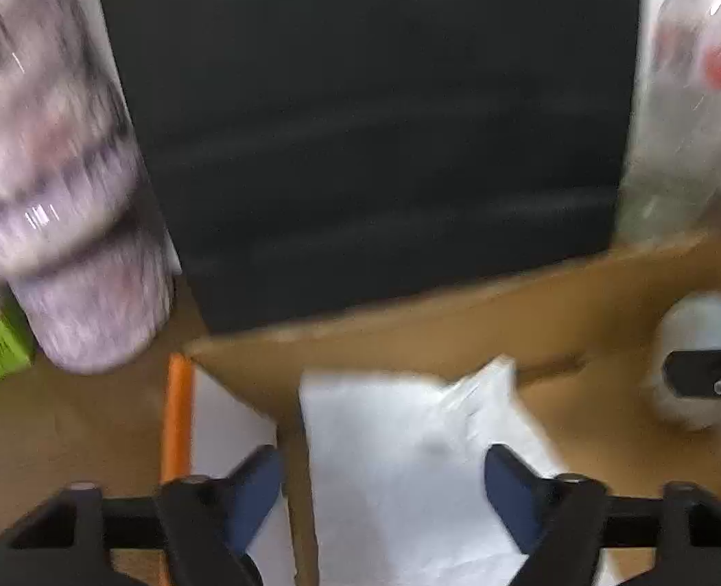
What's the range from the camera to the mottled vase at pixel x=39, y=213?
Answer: The depth is 8.8 inches.
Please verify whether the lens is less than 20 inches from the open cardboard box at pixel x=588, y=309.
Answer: yes
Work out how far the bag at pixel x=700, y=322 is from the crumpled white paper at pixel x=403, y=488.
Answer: That's roughly 6.1 inches.
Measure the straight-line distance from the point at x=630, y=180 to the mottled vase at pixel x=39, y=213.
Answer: Just about 15.1 inches.
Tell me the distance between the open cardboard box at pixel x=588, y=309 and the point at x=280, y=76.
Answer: That's roughly 7.1 inches.
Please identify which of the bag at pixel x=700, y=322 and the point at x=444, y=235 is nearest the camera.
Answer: The bag at pixel x=700, y=322 is closest.
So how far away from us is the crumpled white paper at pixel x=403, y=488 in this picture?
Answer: Depth: 8.2 inches.
